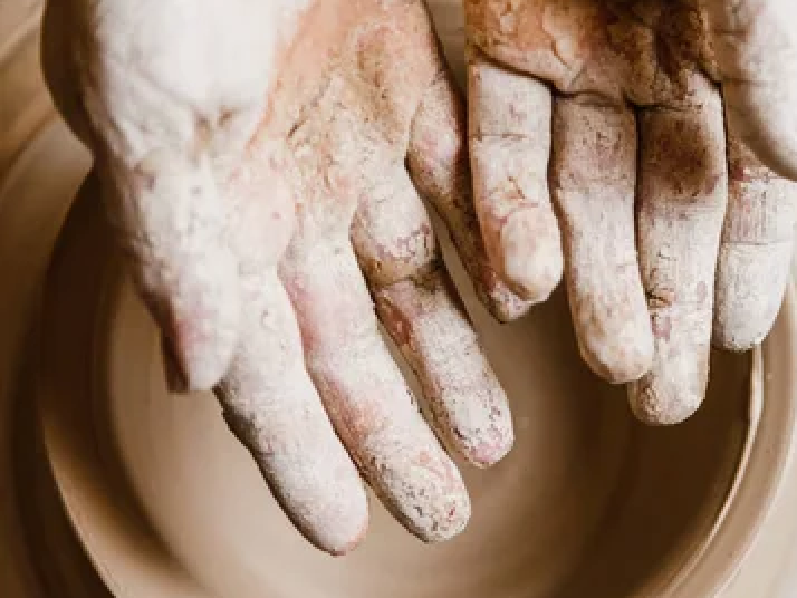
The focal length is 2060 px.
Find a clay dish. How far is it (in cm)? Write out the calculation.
Position in the image: (396, 596)
Endpoints: (61, 489), (737, 556)
Size in the image = √((737 - 61)² + (556 - 489)²) = 679 px
Real size ≈ 17.8 cm
Distance = focal length × real size / size in the image = 2060 × 17.8 / 679 = 54.0 cm
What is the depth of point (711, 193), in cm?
50.1
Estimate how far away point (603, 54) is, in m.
0.506
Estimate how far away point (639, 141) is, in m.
0.510
